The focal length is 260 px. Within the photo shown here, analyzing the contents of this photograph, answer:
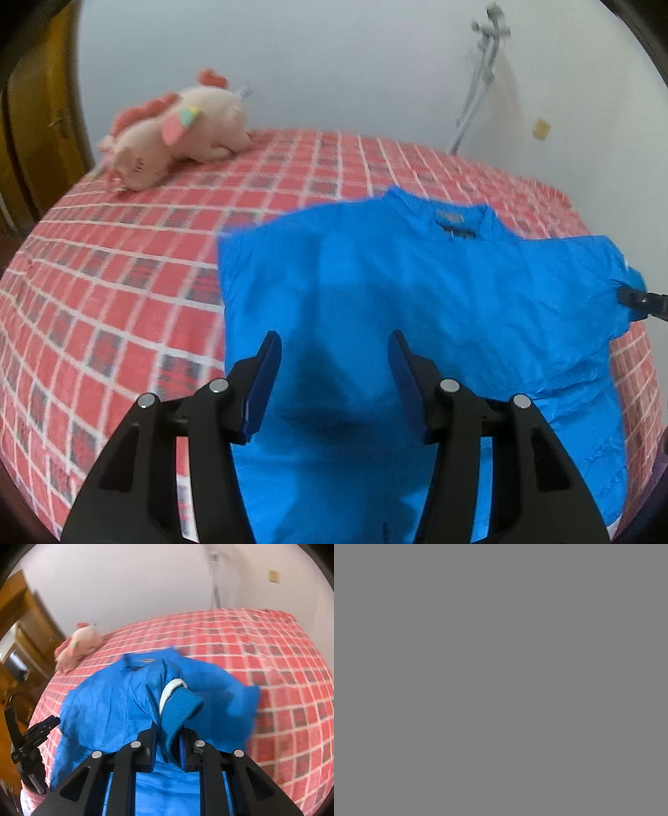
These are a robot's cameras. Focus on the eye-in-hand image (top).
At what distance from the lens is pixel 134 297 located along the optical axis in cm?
20.7

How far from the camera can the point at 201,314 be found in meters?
0.209

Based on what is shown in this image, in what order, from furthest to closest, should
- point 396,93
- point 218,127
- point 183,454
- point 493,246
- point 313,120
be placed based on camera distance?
point 313,120, point 396,93, point 218,127, point 493,246, point 183,454

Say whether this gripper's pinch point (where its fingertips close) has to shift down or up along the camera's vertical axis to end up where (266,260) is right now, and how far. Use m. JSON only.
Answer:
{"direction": "up", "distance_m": 0.047}

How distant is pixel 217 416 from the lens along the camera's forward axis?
62 millimetres

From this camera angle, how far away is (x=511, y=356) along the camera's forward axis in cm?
19.3

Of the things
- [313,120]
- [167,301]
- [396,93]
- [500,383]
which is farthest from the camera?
[313,120]

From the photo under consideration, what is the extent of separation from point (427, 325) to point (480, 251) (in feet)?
0.492

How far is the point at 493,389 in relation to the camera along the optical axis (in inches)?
6.68

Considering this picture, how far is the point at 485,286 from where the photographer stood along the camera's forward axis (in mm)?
246

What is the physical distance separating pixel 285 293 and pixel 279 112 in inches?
36.24

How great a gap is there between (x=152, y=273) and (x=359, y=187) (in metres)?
0.313

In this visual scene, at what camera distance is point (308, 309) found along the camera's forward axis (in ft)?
0.620

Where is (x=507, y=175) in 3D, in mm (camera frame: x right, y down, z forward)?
(492, -285, 572)

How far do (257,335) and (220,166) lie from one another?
0.361 m

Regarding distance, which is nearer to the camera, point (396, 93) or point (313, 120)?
point (396, 93)

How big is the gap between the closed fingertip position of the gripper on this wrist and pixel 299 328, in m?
0.053

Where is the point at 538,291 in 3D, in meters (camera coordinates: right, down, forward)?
(0.258, 0.020, 0.253)

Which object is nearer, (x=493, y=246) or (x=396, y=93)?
(x=493, y=246)

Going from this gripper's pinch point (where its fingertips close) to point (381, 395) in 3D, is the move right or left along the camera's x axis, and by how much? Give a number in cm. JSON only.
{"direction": "right", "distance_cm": 3.0}

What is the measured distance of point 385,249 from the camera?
25.3cm

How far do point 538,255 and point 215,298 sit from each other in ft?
1.397

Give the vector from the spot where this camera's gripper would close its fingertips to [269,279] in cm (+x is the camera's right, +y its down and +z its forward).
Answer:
(-5.3, -3.1, 7.3)

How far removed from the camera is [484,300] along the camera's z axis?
0.761ft

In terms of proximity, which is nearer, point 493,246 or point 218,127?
point 493,246

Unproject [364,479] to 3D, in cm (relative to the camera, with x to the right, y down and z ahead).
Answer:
(1.8, 12.5, 12.0)

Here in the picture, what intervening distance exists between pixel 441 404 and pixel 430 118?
3.378 ft
